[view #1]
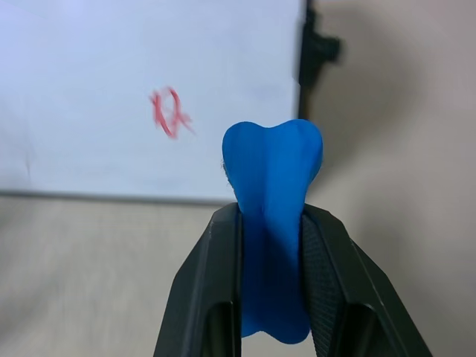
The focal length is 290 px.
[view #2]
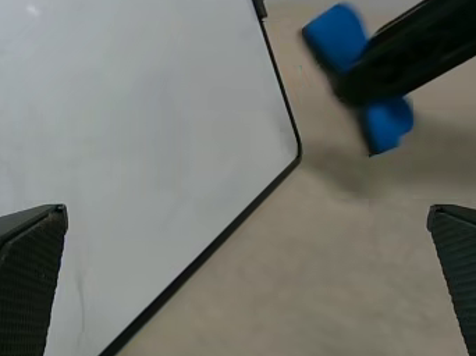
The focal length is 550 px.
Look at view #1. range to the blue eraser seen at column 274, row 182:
8.7 cm.
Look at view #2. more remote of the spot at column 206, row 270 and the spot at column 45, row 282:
The spot at column 206, row 270.
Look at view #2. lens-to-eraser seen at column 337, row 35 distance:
25.3 cm.
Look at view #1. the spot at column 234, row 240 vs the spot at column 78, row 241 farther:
The spot at column 78, row 241.
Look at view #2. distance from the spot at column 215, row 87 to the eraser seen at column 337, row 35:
6.0 cm.
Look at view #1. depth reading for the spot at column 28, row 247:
21.1 cm.
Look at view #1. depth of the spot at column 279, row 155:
8.9 cm.
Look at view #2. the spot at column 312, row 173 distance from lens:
31.2 cm.
